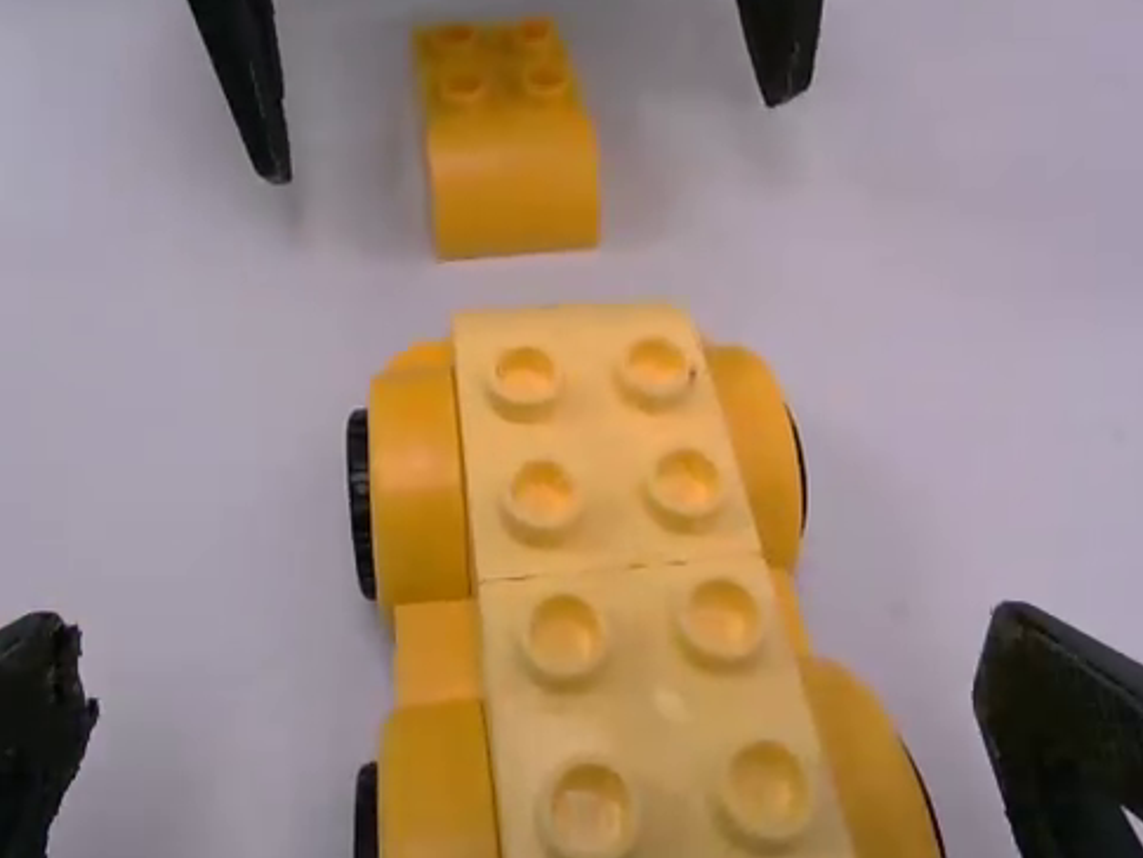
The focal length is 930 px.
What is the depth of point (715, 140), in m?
0.208
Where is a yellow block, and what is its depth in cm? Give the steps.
Pixel: (512, 154)
Endpoints: (428, 144), (592, 128)
Size in the image = √((592 − 428)² + (144 − 128)²) = 165 px
Real size ≈ 3.1 cm
Depth = focal length × real size ÷ size in the image = 930 × 3.1 ÷ 165 = 17.5 cm
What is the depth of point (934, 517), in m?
0.150
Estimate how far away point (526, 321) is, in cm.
12.2
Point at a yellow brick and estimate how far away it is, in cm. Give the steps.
Pixel: (597, 441)
Endpoints: (462, 449), (722, 421)
Size in the image = √((722 − 462)² + (449 − 421)²) = 262 px
Real size ≈ 3.2 cm
Depth = focal length × real size ÷ size in the image = 930 × 3.2 ÷ 262 = 11.4 cm
